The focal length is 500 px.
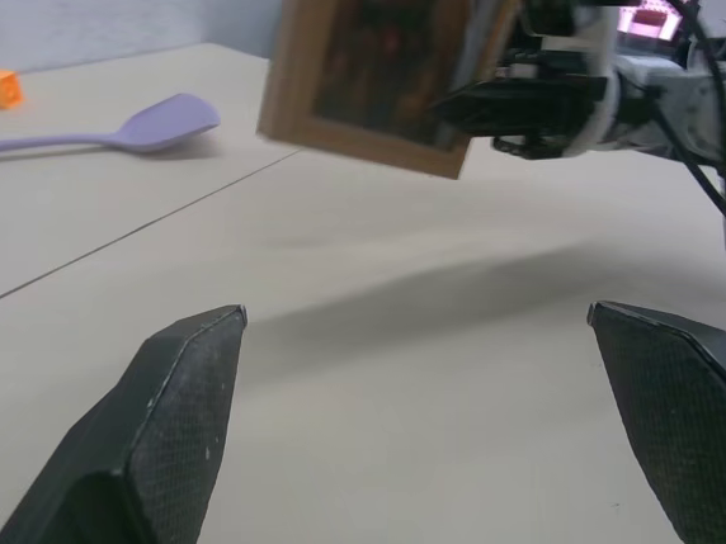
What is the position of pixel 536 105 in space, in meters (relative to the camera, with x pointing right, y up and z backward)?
(0.094, 0.090, -0.272)

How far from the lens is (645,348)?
8.2 centimetres

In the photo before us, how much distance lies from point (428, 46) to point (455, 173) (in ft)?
0.24

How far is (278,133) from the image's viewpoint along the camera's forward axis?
0.804 feet

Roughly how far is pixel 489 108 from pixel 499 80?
0.01 m

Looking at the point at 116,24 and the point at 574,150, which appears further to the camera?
the point at 116,24

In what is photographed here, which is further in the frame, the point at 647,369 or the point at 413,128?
the point at 413,128

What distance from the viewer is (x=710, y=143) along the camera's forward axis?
302mm

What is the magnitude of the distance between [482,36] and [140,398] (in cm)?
25.5

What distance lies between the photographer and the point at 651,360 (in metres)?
0.08

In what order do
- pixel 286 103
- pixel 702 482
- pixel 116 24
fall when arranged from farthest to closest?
pixel 116 24 > pixel 286 103 > pixel 702 482

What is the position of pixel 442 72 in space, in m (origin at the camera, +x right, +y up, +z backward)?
(0.041, 0.104, -0.262)

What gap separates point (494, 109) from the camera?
268mm

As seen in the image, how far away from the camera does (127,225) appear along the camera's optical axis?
1.135ft

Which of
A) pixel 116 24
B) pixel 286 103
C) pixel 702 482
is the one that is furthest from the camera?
pixel 116 24

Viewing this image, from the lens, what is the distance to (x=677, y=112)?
12.03 inches

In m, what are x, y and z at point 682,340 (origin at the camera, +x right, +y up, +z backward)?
(0.047, -0.010, -0.073)

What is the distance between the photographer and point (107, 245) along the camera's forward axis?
0.33m

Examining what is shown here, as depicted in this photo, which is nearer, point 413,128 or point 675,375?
point 675,375

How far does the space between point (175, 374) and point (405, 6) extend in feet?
0.74

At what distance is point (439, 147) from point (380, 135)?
37mm

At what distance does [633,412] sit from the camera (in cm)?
8.5

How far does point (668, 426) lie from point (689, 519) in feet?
0.04
